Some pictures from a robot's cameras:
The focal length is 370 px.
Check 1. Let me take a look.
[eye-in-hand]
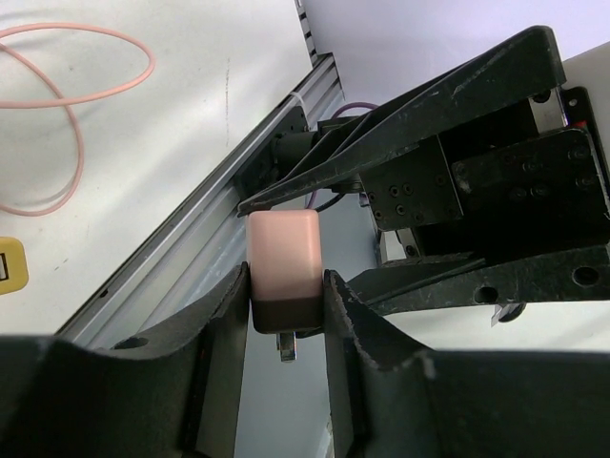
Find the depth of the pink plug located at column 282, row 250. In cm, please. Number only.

13.3

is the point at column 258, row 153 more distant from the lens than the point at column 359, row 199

no

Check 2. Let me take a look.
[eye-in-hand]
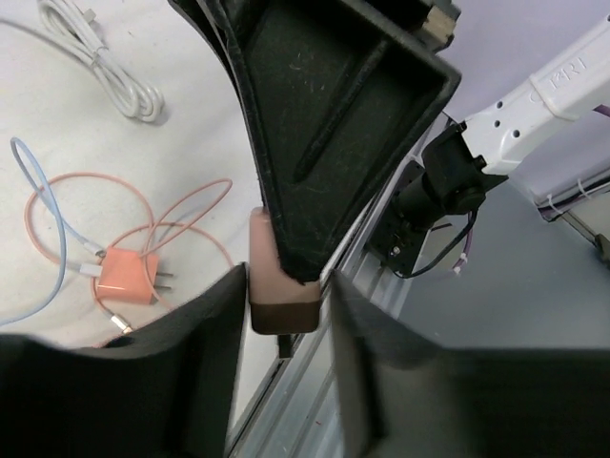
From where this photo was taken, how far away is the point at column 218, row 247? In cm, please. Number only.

38.6

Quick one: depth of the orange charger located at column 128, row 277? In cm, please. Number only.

31.0

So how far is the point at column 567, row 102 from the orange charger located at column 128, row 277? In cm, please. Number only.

40.4

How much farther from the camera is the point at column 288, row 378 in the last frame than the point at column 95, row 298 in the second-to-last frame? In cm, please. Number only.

7.3

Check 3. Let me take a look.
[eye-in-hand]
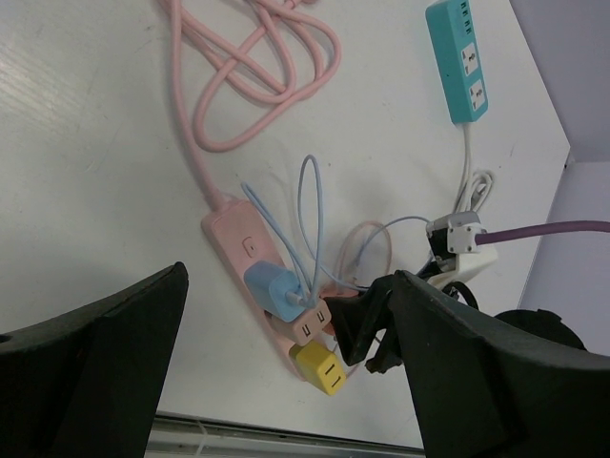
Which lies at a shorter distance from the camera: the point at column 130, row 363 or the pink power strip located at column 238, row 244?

point at column 130, row 363

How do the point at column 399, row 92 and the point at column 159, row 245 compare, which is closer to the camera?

point at column 159, row 245

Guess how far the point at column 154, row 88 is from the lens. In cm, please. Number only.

28.4

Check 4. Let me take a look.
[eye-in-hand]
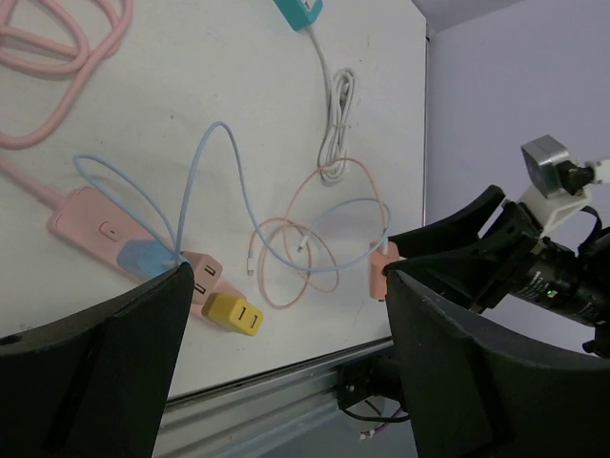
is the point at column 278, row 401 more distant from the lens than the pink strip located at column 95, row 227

yes

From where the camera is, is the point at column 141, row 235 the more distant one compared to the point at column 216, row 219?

no

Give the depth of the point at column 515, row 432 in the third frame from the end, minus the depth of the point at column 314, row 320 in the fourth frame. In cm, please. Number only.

-51.8

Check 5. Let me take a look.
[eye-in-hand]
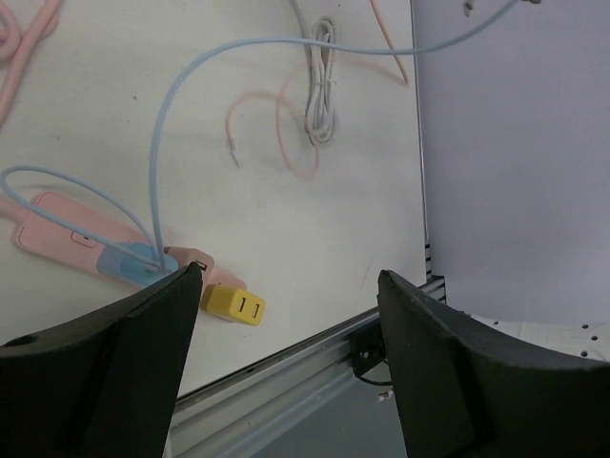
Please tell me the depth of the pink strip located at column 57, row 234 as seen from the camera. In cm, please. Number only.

26.1

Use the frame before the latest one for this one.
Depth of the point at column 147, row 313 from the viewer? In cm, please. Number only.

10.6

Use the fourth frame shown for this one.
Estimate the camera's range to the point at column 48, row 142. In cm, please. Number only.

29.4

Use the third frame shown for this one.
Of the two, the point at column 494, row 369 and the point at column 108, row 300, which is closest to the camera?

point at column 494, row 369

